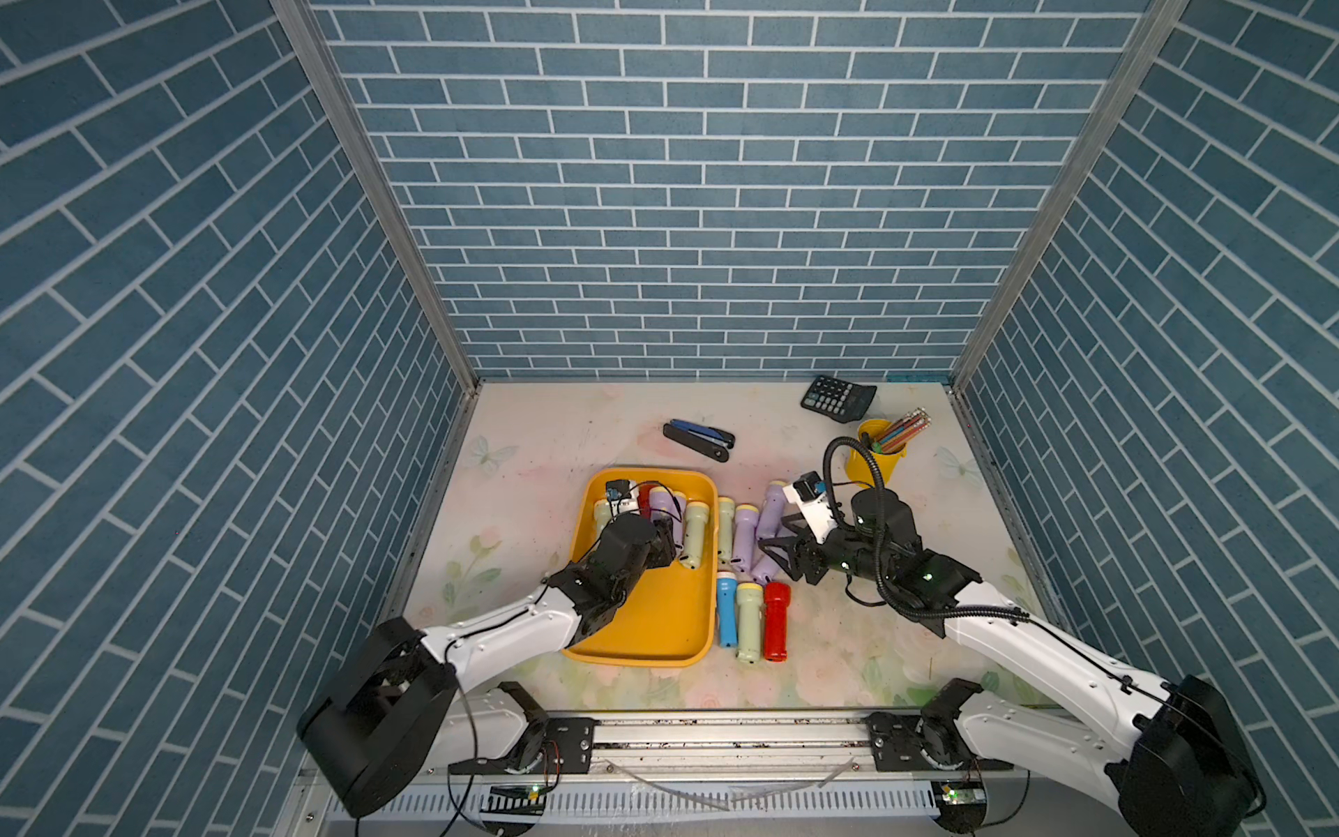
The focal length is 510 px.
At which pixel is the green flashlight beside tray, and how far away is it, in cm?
(727, 505), 97.8 cm
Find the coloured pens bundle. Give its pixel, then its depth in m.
(910, 425), 0.949 m
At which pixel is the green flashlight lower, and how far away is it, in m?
(750, 650), 0.814 m
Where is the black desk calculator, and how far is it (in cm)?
(844, 402), 117.3 cm
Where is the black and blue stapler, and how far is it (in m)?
(715, 443), 1.101 m
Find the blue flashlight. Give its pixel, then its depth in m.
(727, 587), 0.878 m
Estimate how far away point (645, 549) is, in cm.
67.1
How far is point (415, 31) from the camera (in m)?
0.751
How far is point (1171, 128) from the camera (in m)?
0.730
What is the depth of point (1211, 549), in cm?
65.7
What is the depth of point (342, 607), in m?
0.823
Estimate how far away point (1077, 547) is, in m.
0.896
